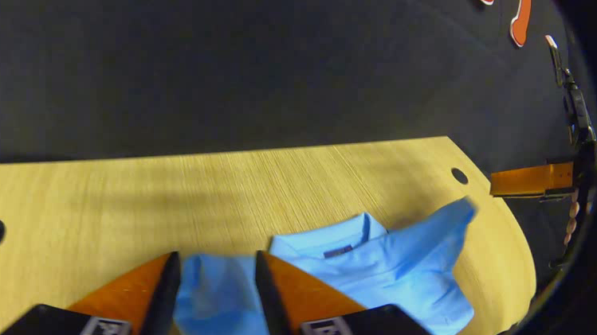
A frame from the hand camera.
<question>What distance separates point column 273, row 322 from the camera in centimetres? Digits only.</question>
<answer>9.3</answer>
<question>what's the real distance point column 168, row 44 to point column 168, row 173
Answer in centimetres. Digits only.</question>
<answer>20.6</answer>
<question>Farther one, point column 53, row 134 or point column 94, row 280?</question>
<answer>point column 53, row 134</answer>
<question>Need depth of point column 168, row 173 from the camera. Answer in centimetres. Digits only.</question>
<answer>32.2</answer>
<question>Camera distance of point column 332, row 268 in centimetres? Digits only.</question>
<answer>28.2</answer>
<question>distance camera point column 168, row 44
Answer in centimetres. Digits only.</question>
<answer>19.2</answer>
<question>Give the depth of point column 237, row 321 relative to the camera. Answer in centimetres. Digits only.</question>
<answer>20.0</answer>
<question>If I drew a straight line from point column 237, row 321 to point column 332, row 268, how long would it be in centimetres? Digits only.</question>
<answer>12.8</answer>
